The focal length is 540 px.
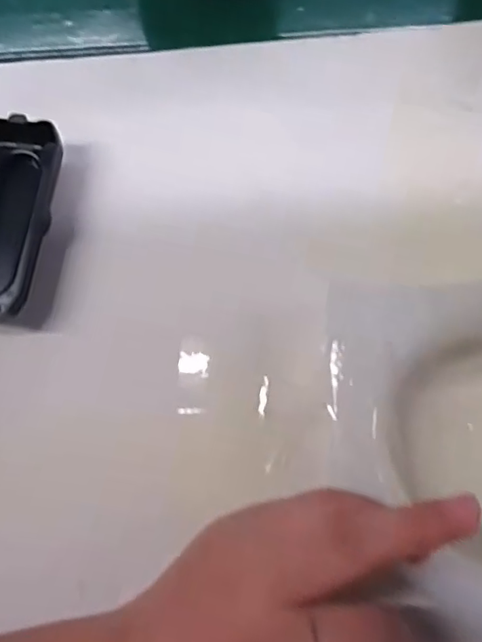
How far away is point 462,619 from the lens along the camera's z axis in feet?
0.694

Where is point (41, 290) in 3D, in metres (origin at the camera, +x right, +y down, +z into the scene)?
(-0.107, -0.020, 0.296)

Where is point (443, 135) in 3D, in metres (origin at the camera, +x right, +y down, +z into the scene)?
(0.118, -0.109, 0.296)

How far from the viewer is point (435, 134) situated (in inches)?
11.70

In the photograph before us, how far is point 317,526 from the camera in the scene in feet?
0.642

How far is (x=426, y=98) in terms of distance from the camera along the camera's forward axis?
301 millimetres

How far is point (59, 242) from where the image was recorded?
301 mm

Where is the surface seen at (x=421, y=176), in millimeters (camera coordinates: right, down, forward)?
(103, -84, 296)

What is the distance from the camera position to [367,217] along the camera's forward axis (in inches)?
11.90

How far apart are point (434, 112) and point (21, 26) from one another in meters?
0.739

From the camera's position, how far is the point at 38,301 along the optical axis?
29.6 cm

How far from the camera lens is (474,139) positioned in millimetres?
292

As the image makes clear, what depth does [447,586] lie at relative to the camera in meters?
0.215

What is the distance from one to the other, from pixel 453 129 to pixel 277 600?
0.253m
